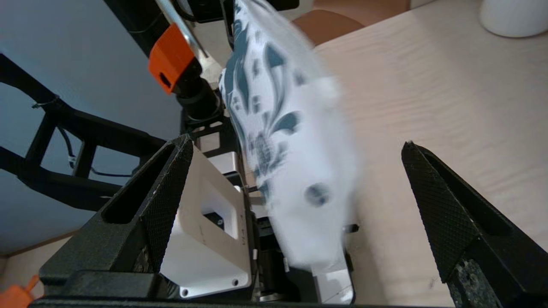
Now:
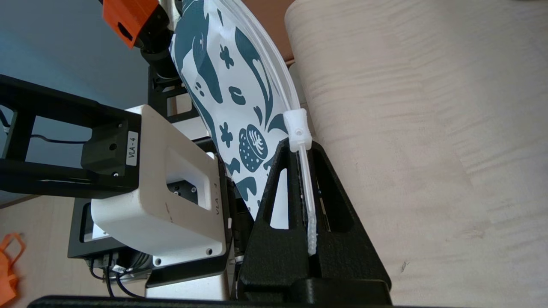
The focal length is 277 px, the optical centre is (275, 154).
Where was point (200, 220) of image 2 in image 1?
[228, 247]
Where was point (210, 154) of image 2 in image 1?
[237, 187]
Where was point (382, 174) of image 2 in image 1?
[403, 195]
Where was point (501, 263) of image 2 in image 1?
hidden
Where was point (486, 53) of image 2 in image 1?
[492, 84]
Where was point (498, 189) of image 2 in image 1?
[518, 205]
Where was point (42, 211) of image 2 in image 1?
hidden
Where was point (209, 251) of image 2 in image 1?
[235, 282]
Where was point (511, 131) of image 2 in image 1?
[525, 152]
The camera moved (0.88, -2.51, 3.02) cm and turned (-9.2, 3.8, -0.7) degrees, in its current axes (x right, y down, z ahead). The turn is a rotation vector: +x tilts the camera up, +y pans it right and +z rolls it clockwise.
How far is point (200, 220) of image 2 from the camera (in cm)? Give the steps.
In image 1: (228, 247)
Lens distortion: small
Corrected for the turn = (228, 247) rotated by (9.2, -3.8, 0.7) degrees = (210, 200)
Disparity in y = 200 − 220 = -20 px
Pixels from centre = 200 − 154 = 46 px
Depth = (focal length × move down − pixels from centre × move ahead) ÷ disparity = (277 × (-2.51) − 46 × 3.02) ÷ (-20) = (-695.27 − 138.92) ÷ (-20) = -834.19 ÷ (-20) = 41.7 cm
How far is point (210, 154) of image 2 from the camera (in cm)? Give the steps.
In image 1: (237, 187)
Lens distortion: small
Corrected for the turn = (237, 187) rotated by (9.2, -3.8, 0.7) degrees = (218, 142)
Disparity in y = 142 − 154 = -12 px
Pixels from centre = 142 − 154 = -12 px
Depth = (focal length × move down − pixels from centre × move ahead) ÷ disparity = (277 × (-2.51) − (-12) × 3.02) ÷ (-12) = (-695.27 − (-36.24)) ÷ (-12) = -659.03 ÷ (-12) = 54.9 cm
